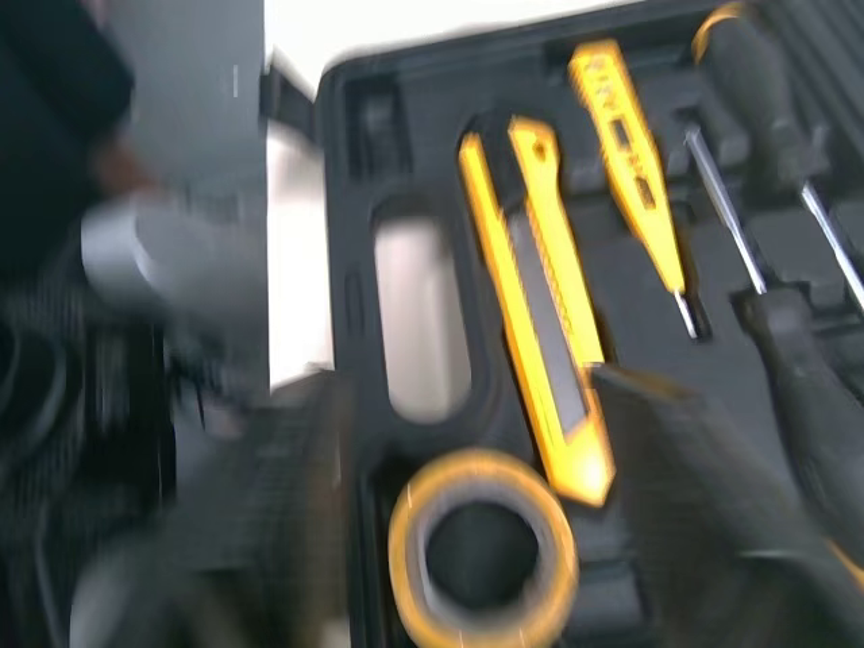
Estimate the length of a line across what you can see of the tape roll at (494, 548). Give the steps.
Physical size ~ 5.0 cm
Edges: (389, 548), (575, 548)
Apparent size = 575 - 389 = 186 px
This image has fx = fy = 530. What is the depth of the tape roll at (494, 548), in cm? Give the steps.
Distance = focal length * physical size / apparent size = 530 * 5.0 / 186 = 14.2 cm
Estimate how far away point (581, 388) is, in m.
0.16
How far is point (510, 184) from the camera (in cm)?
19.0
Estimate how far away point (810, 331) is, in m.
0.16
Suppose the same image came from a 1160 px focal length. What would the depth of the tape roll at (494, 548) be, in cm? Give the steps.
Distance = focal length * physical size / apparent size = 1160 * 5.0 / 186 = 31.2 cm
